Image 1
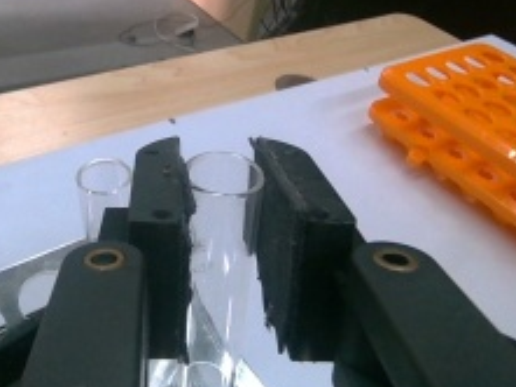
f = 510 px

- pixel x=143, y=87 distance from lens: 404 millimetres
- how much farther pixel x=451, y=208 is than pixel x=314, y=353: 252 millimetres
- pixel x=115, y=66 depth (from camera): 1615 millimetres
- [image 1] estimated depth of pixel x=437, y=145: 350 millimetres
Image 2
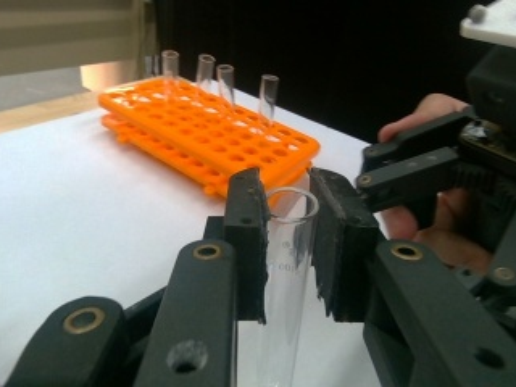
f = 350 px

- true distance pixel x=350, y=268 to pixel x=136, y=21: 1893 millimetres
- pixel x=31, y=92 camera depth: 1997 millimetres
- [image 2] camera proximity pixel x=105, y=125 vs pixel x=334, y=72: pixel x=105, y=125
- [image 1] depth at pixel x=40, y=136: 331 millimetres
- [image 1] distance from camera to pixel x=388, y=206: 330 millimetres
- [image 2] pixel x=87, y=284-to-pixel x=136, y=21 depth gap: 1409 millimetres
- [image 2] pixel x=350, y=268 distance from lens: 79 millimetres
